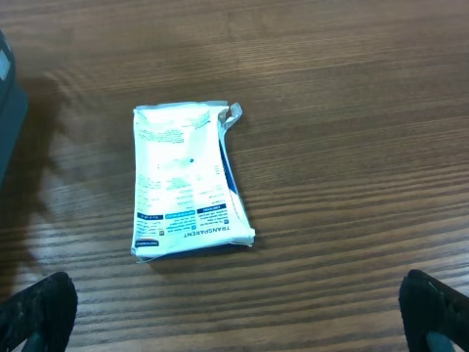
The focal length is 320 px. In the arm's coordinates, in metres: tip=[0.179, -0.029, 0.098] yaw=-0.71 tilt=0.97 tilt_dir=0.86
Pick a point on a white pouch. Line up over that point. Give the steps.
White pouch: at (191, 218)
Spot straight below the gripper: (236, 323)
Offset right in the image ≈ -0.031 m
Offset up in the image ≈ 0.064 m
Image right, in the arm's axes = (cos(yaw), sin(yaw)) = (cos(-0.71), sin(-0.71)) = (0.758, -0.652)
Image up, in the arm's axes = (-sin(yaw), cos(yaw)) = (0.652, 0.758)
Move = offset right * image right + offset up * image up = -0.031 * (0.758, -0.652) + 0.064 * (0.652, 0.758) = (0.018, 0.069) m
Goal = tip + move = (0.179, -0.029) + (0.018, 0.069) = (0.197, 0.040) m
Length of the move = sqrt(0.018^2 + 0.069^2) = 0.071 m
Lined up to begin with (within 0.02 m)? 0.071 >= 0.02, so no
